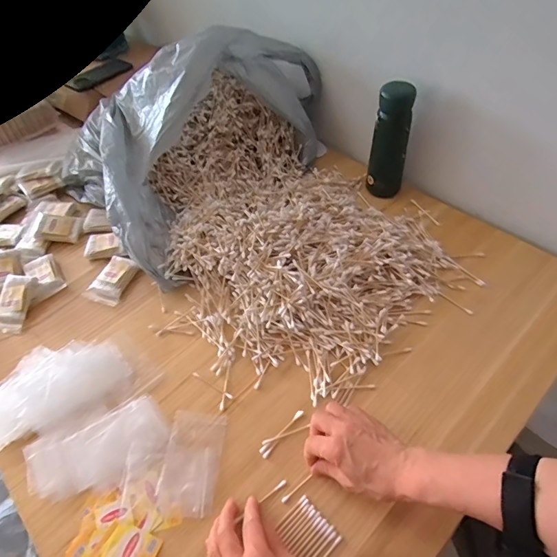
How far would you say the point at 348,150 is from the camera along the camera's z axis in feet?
2.530

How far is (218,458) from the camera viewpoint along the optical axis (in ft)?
1.528

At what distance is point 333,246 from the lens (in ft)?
1.953

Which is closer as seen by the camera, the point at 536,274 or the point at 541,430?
the point at 536,274

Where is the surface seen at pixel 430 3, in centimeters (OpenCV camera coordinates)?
(19.5, -35.3, 51.1)

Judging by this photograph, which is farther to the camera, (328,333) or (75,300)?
(75,300)

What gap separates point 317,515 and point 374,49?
65.1cm

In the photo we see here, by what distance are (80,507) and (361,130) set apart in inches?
27.85

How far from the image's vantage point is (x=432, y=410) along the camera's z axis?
484mm

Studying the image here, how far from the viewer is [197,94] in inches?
26.83

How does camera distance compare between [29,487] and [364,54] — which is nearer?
[29,487]

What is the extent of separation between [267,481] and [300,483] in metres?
0.037

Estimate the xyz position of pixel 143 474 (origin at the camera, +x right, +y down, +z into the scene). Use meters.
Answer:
(-0.159, 0.230, 0.468)

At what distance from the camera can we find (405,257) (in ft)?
1.938

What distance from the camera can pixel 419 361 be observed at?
1.702 ft

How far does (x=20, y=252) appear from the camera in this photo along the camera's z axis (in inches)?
26.63

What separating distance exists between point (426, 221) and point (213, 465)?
0.479m

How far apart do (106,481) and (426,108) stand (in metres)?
0.673

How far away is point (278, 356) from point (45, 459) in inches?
12.03

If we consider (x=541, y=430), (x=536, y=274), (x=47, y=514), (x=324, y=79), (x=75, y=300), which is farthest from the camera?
(x=541, y=430)

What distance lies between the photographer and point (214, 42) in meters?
0.672

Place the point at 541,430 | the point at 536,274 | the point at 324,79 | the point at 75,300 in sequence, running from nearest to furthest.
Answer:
1. the point at 536,274
2. the point at 75,300
3. the point at 324,79
4. the point at 541,430

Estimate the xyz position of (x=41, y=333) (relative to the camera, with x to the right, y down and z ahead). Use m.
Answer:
(-0.355, 0.083, 0.596)
